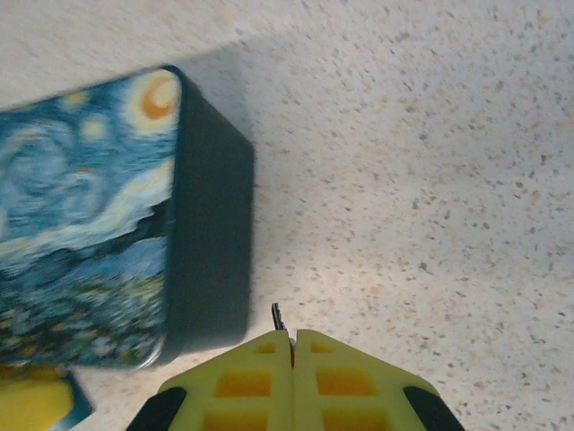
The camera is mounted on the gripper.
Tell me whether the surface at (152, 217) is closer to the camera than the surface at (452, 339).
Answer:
Yes.
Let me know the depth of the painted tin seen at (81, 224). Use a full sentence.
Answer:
From the lens, the painted tin seen at (81, 224) is about 154mm away.
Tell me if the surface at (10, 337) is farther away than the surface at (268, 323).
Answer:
No.
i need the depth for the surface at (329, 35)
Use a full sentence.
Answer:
The depth at the surface at (329, 35) is 214mm.
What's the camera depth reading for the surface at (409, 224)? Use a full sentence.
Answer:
From the look of it, the surface at (409, 224) is 181mm from the camera.
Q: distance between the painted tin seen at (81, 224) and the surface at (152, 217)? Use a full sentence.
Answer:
As the crow flies, the painted tin seen at (81, 224) to the surface at (152, 217) is 40mm.
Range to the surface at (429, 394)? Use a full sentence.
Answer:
The range from the camera to the surface at (429, 394) is 60mm.
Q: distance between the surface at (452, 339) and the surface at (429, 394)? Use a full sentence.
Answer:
The estimated distance from the surface at (429, 394) to the surface at (452, 339) is 121mm.
